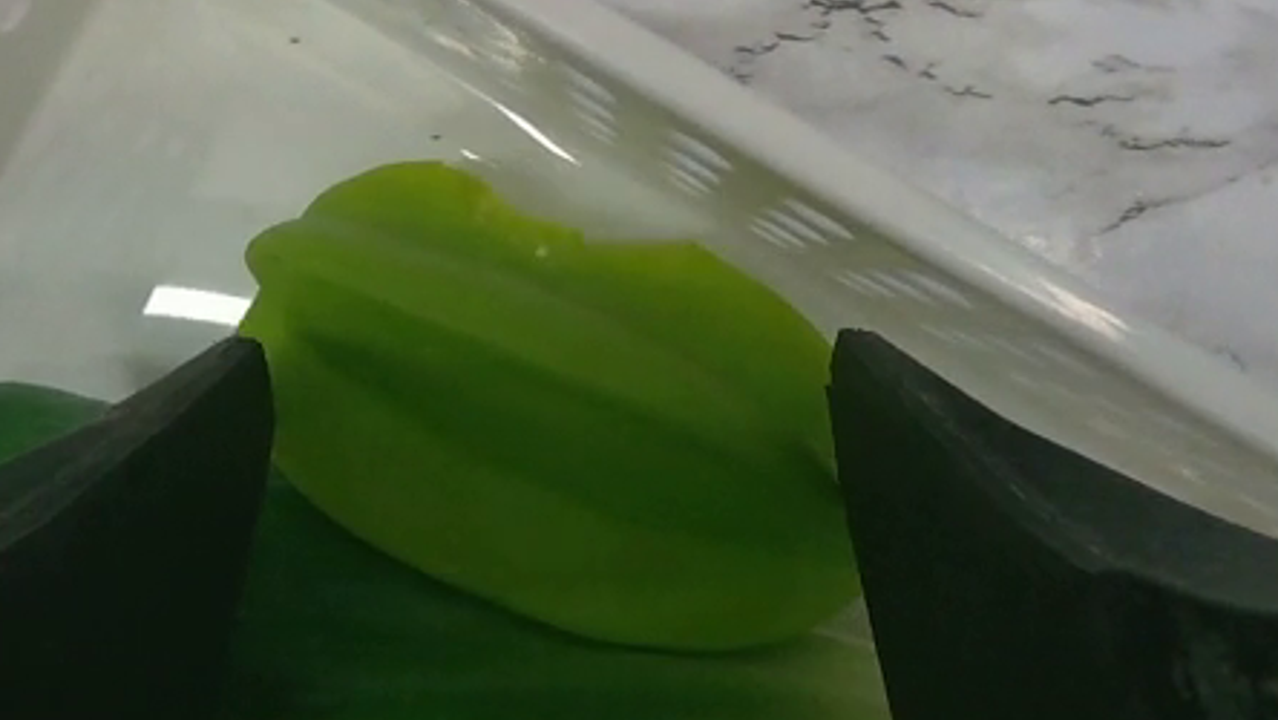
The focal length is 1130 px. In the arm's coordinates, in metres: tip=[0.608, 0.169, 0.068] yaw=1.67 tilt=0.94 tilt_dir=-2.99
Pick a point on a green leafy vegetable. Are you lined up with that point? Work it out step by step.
Green leafy vegetable: at (568, 421)
Spot straight below the gripper: (545, 360)
Error right in the image ≈ 0.003 m
Error up in the image ≈ -0.006 m
Image right, in the arm's axes = (cos(yaw), sin(yaw)) = (cos(1.67), sin(1.67)) = (-0.099, 0.995)
Image up, in the arm's axes = (-sin(yaw), cos(yaw)) = (-0.995, -0.099)
Move = error right × image right + error up × image up = 0.003 × (-0.099, 0.995) + (-0.006) × (-0.995, -0.099) = (0.006, 0.004) m
Target = tip + move = (0.608, 0.169) + (0.006, 0.004) = (0.614, 0.173) m
Length of the move = √(0.006² + 0.004²) = 0.007 m
Lined up (within 0.02 m)? 0.007 < 0.02, so yes
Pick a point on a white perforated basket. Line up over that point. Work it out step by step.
White perforated basket: at (30, 24)
Spot straight below the gripper: (545, 360)
Error right in the image ≈ -0.089 m
Error up in the image ≈ 0.054 m
Image right, in the arm's axes = (cos(yaw), sin(yaw)) = (cos(1.67), sin(1.67)) = (-0.099, 0.995)
Image up, in the arm's axes = (-sin(yaw), cos(yaw)) = (-0.995, -0.099)
Move = error right × image right + error up × image up = -0.089 × (-0.099, 0.995) + 0.054 × (-0.995, -0.099) = (-0.045, -0.094) m
Target = tip + move = (0.608, 0.169) + (-0.045, -0.094) = (0.563, 0.075) m
Length of the move = √((-0.045)² + (-0.094)²) = 0.104 m
Lined up already (within 0.02 m)? 0.104 ≥ 0.02, so no
